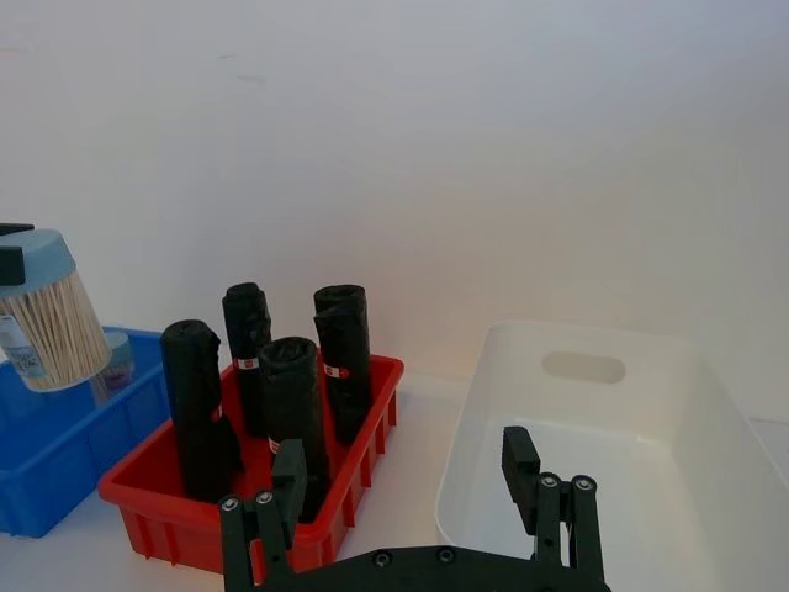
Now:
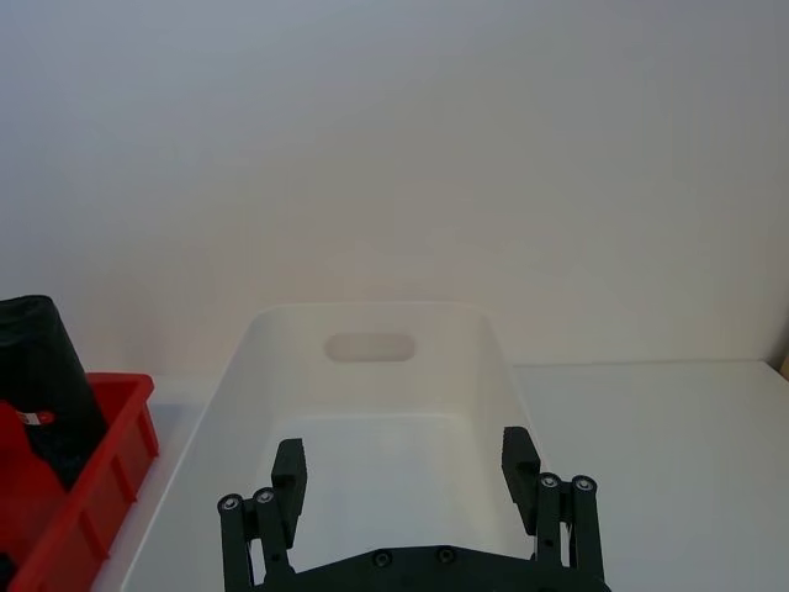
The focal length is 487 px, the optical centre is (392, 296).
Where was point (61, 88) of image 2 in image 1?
[373, 143]
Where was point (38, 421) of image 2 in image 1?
[338, 374]
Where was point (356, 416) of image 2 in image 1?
[560, 427]
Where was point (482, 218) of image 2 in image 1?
[700, 268]
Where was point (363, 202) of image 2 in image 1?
[589, 244]
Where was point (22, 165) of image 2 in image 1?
[333, 196]
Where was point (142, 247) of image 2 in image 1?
[400, 263]
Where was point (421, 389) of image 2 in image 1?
[624, 412]
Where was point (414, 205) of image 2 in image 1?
[636, 250]
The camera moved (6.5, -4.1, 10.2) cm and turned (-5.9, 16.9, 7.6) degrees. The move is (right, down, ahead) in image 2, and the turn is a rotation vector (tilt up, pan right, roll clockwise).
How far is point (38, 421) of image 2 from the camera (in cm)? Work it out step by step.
Same point in image 1: (338, 374)
Lens distortion: small
Corrected for the turn = (338, 374) rotated by (5.9, -16.9, -7.6) degrees = (194, 344)
Shift in x = 194 - 38 = 156 px
Pixels from centre = 194 - 392 = -198 px
Depth = (focal length * move right - pixels from centre * move ahead) / shift = (487 * 6.5 - (-198) * 10.2) / 156 = (3165.5 - (-2019.6)) / 156 = 5185.1 / 156 = 33.2 cm
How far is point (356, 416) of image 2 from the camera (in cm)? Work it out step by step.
Same point in image 1: (560, 427)
Lens distortion: small
Corrected for the turn = (560, 427) rotated by (5.9, -16.9, -7.6) degrees = (420, 356)
Shift in x = 420 - 356 = 64 px
Pixels from centre = 420 - 392 = 28 px
Depth = (focal length * move right - pixels from centre * move ahead) / shift = (487 * 6.5 - 28 * 10.2) / 64 = (3165.5 - 285.6) / 64 = 2879.9 / 64 = 45.0 cm
